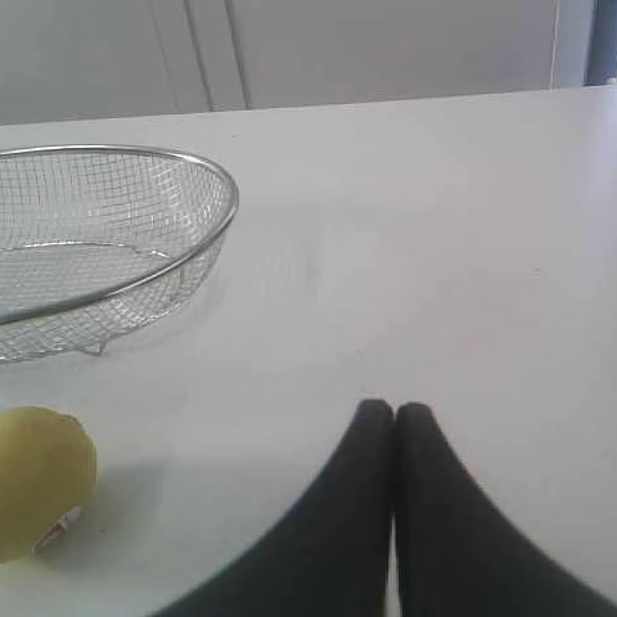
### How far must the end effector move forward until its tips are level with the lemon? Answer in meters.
0.125 m

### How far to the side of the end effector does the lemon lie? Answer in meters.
0.147 m to the left

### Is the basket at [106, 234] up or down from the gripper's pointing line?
down

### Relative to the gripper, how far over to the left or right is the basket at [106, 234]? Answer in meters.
0.215 m to the left

